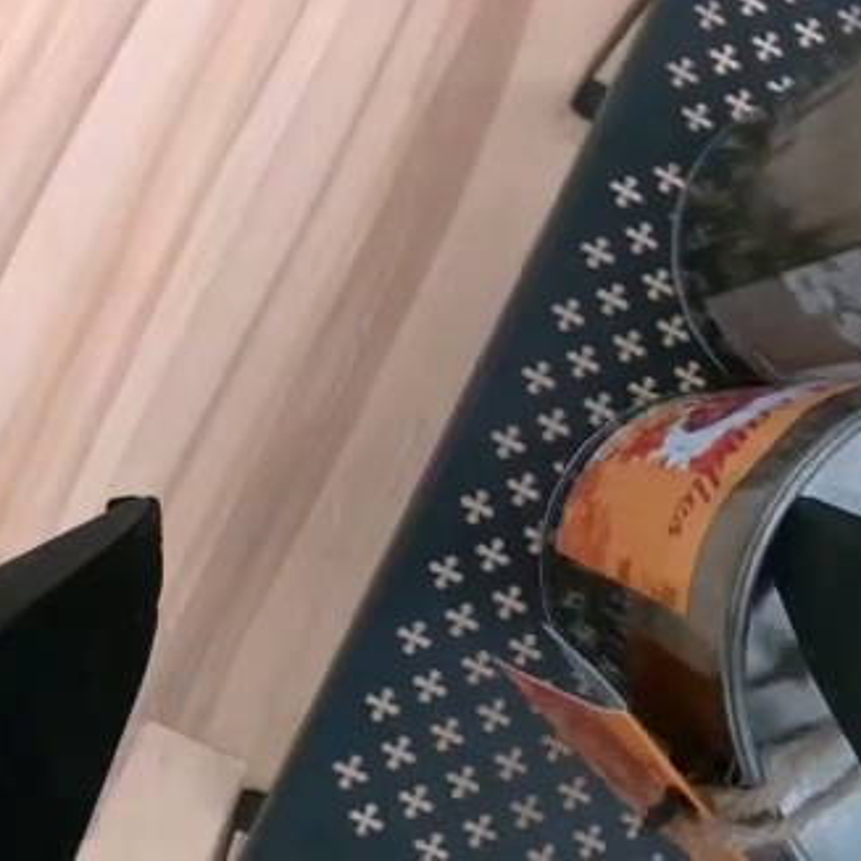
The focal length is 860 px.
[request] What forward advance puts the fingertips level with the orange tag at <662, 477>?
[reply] 3.2 centimeters
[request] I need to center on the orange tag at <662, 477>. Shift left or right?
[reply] right
